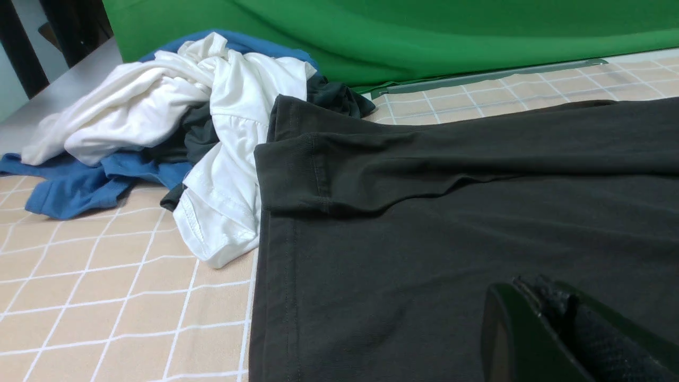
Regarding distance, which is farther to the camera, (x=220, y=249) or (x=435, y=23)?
(x=435, y=23)

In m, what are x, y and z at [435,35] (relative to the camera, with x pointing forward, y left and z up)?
(0.608, -0.119, 0.205)

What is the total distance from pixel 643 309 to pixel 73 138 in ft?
1.693

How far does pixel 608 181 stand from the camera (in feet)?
1.278

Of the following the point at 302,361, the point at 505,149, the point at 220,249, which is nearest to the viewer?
the point at 302,361

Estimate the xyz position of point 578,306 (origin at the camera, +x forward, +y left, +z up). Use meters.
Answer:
(0.101, -0.050, -0.023)

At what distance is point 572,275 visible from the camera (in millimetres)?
314

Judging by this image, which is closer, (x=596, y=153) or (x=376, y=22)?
(x=596, y=153)

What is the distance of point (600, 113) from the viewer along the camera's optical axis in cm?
45.6

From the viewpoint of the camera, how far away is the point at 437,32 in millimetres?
607

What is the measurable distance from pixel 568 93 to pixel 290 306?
0.408 m

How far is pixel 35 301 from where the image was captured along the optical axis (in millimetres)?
367

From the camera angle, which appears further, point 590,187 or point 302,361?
point 590,187

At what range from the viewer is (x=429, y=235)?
0.363 m

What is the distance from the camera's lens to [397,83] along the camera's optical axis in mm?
630

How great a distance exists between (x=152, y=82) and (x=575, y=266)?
17.26 inches

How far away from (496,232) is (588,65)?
0.362 m

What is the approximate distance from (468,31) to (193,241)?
1.418ft

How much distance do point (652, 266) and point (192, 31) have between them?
56.2cm

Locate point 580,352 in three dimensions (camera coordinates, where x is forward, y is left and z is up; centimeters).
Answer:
(9.2, -4.5, -2.9)

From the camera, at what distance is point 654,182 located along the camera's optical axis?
381 mm

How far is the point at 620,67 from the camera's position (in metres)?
0.576

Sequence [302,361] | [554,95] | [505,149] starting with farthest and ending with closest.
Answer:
[554,95]
[505,149]
[302,361]
